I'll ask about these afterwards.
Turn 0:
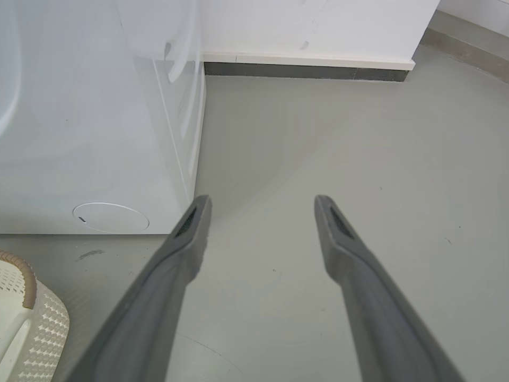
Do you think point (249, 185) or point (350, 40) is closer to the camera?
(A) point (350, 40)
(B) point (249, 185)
B
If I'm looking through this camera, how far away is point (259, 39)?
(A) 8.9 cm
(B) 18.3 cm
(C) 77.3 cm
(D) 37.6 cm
C
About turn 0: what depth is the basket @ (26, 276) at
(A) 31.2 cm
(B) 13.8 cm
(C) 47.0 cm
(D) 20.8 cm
A
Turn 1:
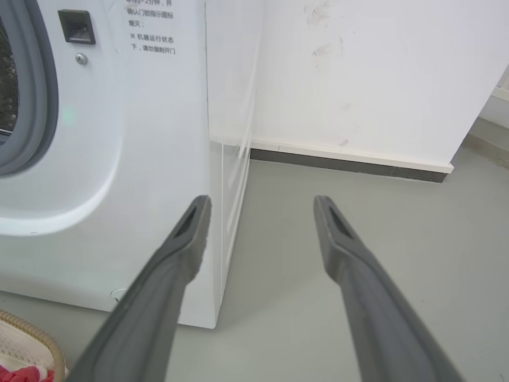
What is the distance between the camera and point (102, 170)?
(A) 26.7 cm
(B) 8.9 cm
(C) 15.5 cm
A
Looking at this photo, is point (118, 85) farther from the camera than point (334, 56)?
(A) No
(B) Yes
A
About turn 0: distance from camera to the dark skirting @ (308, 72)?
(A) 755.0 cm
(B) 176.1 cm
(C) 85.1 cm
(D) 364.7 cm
C
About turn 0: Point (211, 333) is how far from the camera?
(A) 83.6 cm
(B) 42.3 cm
B
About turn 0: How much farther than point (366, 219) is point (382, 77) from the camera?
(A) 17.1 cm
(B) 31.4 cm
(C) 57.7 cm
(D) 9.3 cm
B
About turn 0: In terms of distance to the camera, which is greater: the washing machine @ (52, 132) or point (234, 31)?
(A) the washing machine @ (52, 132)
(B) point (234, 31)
B
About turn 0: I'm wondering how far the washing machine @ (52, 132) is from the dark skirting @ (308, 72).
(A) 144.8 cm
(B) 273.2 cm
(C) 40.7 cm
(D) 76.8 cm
D
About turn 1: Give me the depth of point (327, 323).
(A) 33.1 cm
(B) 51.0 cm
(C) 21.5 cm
B
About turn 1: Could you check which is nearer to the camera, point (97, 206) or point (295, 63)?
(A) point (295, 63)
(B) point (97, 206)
B
